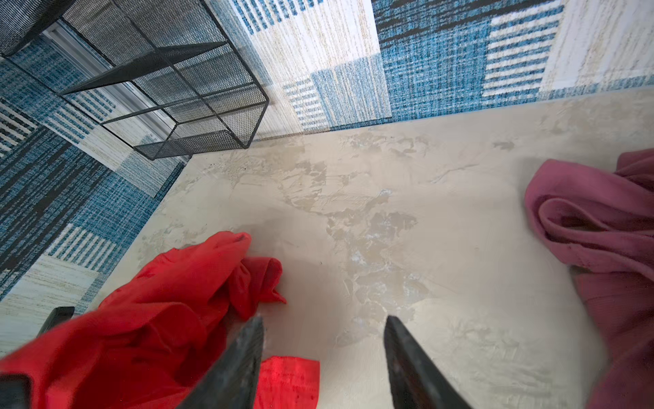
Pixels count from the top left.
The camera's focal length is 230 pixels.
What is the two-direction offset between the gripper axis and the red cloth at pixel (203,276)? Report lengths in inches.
left 5.2 inches; down 3.9 inches

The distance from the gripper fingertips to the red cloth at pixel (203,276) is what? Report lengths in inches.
8.4 inches

